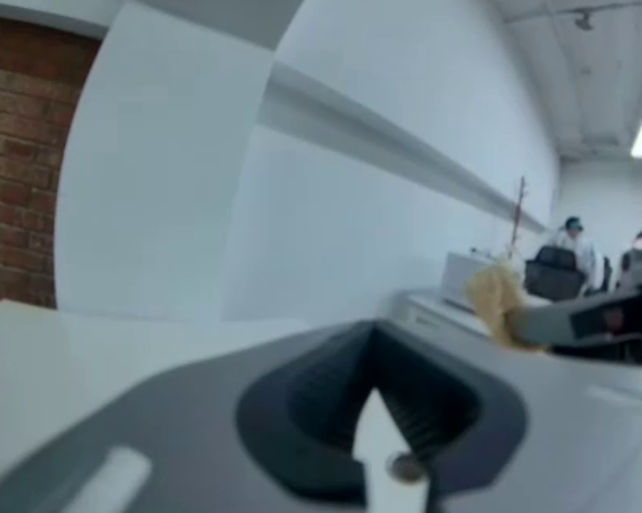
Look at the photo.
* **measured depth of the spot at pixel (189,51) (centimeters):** 37.6
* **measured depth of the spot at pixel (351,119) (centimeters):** 76.2
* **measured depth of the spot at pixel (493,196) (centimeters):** 144.4
